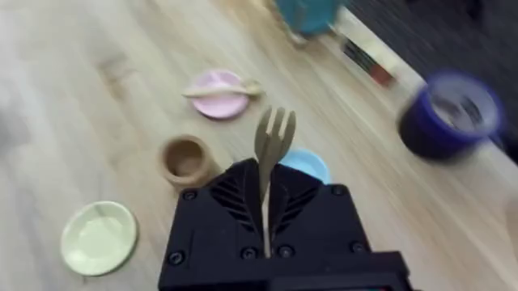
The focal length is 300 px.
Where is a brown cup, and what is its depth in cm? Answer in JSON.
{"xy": [188, 164], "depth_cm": 35.7}
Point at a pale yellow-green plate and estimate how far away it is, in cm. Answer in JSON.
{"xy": [99, 231], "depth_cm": 34.0}
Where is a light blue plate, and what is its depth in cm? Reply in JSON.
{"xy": [301, 160], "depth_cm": 38.6}
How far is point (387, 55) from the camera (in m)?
0.436
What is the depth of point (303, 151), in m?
0.385
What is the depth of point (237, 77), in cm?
43.1
